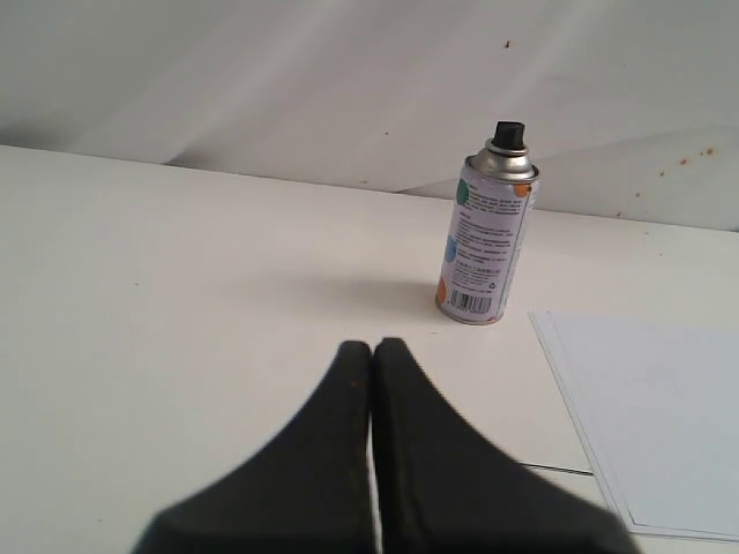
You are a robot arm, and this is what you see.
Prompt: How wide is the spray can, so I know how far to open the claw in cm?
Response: 5.8 cm.

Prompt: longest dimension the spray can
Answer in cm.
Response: 16.9 cm.

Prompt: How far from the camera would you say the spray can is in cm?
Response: 44.9 cm.

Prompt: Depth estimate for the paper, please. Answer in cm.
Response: 40.5 cm.

